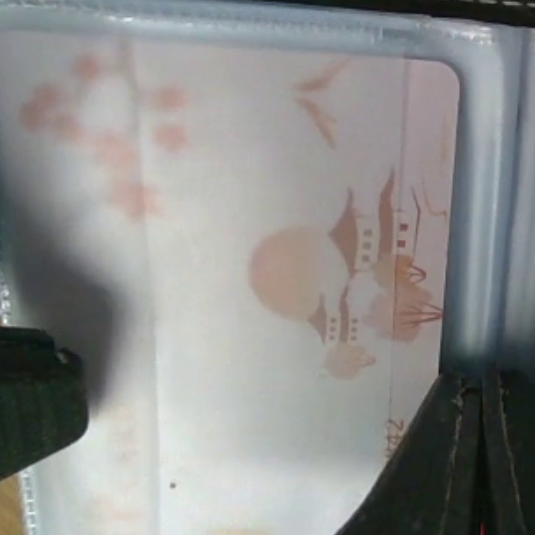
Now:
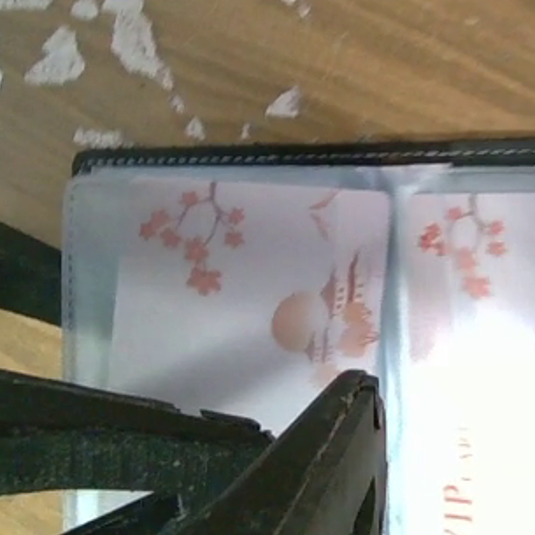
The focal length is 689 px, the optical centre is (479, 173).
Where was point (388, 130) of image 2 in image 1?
out of view
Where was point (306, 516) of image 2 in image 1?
on the gripper
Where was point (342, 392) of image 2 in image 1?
on the gripper
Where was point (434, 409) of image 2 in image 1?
out of view
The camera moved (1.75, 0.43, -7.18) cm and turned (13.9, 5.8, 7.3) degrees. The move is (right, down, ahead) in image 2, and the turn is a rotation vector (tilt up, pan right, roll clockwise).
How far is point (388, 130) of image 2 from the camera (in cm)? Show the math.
Same point in image 1: out of view, so can't triangulate
Estimated depth: about 15.9 cm
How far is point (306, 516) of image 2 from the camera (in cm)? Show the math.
Same point in image 1: it moves with the camera, so can't triangulate
Estimated depth: about 6.3 cm
